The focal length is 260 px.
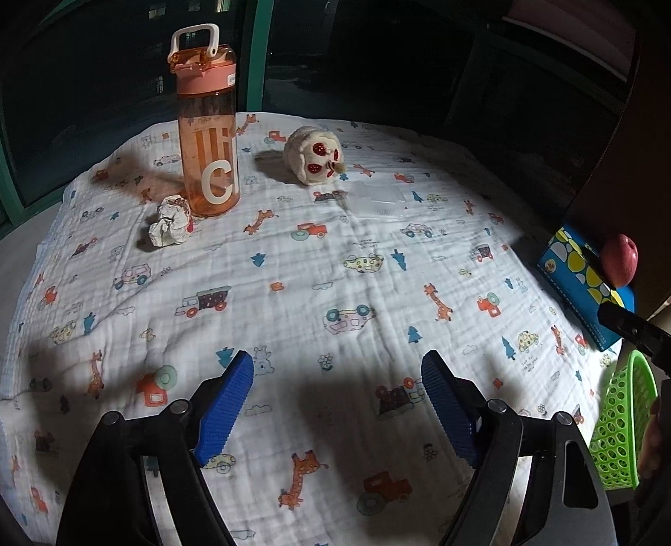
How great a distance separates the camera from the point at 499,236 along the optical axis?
395 millimetres

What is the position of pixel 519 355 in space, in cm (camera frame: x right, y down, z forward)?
(21.8, 9.5, 24.4)

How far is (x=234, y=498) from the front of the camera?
0.125 meters

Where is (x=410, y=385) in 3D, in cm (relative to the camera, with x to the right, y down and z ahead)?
(6.7, 9.8, 20.9)

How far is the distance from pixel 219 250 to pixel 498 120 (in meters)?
0.812

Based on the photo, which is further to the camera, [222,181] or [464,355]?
[222,181]

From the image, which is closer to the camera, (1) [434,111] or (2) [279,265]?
(2) [279,265]

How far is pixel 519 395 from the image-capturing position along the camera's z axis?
21.0 cm

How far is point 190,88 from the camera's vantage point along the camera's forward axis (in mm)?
179

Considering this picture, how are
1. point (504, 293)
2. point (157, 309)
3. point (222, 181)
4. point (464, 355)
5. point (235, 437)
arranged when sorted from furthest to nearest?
point (504, 293)
point (222, 181)
point (464, 355)
point (157, 309)
point (235, 437)

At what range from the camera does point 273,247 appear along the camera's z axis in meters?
0.288

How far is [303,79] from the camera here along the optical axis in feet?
1.439

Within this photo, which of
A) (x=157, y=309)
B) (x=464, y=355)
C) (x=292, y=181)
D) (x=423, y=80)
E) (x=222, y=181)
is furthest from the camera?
(x=423, y=80)

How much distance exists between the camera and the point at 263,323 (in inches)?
8.94

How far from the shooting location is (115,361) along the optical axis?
0.168 m

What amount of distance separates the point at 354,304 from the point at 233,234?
163mm

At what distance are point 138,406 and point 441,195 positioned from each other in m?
0.530

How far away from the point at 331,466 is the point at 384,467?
0.041 m

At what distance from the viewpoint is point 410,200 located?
408 millimetres

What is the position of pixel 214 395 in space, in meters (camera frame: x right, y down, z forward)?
(-0.043, 0.043, 0.079)

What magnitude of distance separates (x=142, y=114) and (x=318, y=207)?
40.6cm

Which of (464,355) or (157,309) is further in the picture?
(464,355)

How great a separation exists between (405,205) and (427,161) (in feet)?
0.786
